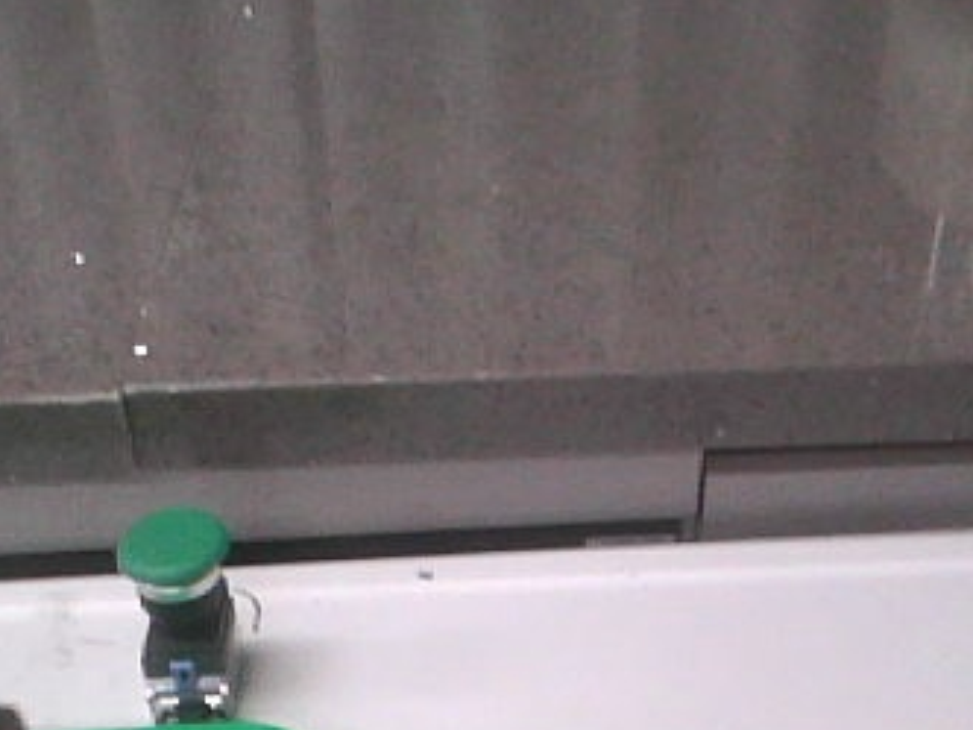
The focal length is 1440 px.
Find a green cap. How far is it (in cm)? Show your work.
Position in the image: (171, 546)
Opposite edges: (118, 548), (227, 548)
Span in the image = 227 - 118 = 109 px
True span ≈ 3.8 cm
Depth = focal length × true span / span in the image = 1440 × 3.8 / 109 = 50.2 cm
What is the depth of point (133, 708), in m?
0.540
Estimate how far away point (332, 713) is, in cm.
53.5
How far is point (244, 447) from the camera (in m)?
0.565
